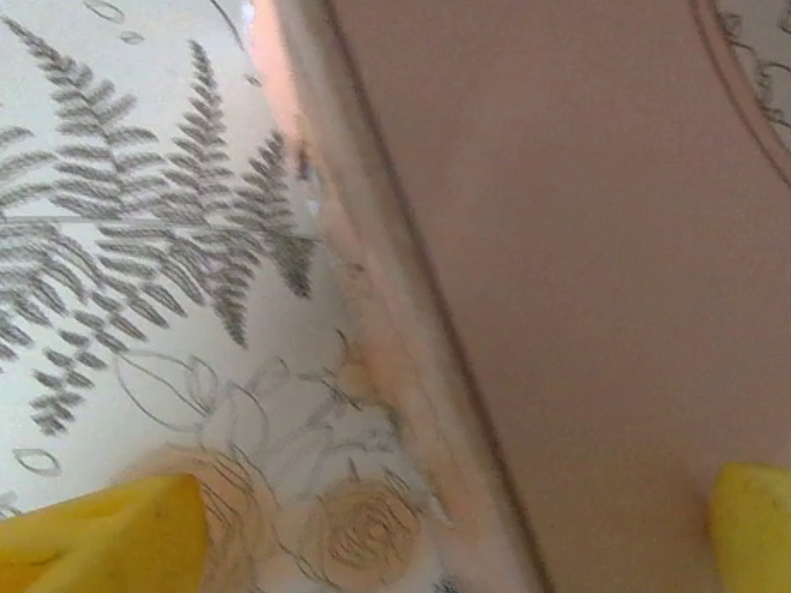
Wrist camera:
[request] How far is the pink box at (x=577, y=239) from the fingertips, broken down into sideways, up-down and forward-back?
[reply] Right 17 mm, up 33 mm and forward 17 mm.
